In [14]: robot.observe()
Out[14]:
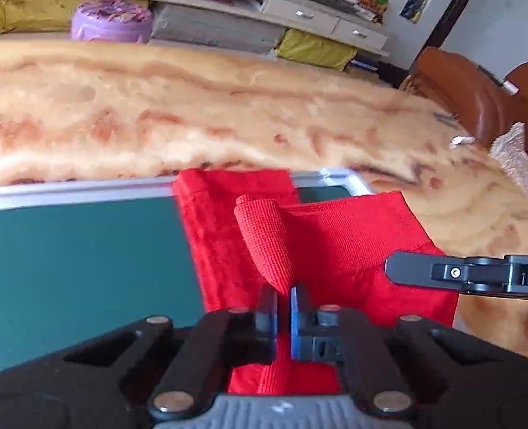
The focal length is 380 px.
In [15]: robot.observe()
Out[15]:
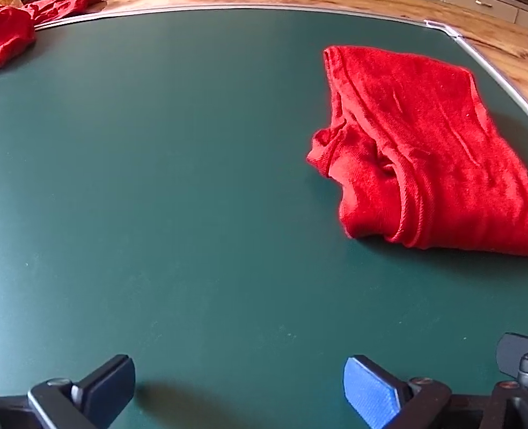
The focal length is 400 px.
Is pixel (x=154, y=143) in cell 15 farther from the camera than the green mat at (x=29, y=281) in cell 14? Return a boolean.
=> True
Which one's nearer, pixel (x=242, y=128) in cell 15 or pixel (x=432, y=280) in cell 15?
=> Pixel (x=432, y=280) in cell 15
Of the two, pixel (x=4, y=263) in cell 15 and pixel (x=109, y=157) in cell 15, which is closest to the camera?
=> Pixel (x=4, y=263) in cell 15
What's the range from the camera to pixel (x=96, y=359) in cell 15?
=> 16.1 cm
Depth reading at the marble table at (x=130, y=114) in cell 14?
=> 34.7 cm
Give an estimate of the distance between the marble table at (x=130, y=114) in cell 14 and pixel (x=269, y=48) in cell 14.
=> 173.4 cm
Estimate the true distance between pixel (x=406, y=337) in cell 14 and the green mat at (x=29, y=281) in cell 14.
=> 20.1 cm
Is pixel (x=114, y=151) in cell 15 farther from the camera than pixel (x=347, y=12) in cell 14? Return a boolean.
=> False
